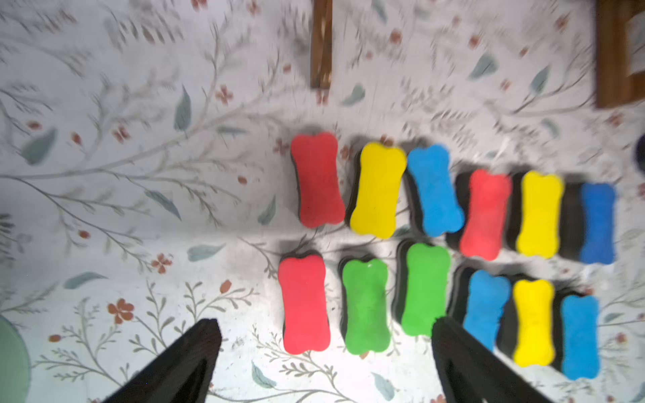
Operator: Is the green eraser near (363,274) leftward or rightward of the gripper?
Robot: Right
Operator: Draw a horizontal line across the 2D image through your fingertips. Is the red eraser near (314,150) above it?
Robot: Yes
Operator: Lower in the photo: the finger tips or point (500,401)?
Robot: Point (500,401)
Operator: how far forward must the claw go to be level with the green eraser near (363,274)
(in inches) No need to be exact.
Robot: 3 inches
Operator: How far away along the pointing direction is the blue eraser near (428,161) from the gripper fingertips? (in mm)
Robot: 120 millimeters
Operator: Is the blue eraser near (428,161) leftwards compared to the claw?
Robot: No
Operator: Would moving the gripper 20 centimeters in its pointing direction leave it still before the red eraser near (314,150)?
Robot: No
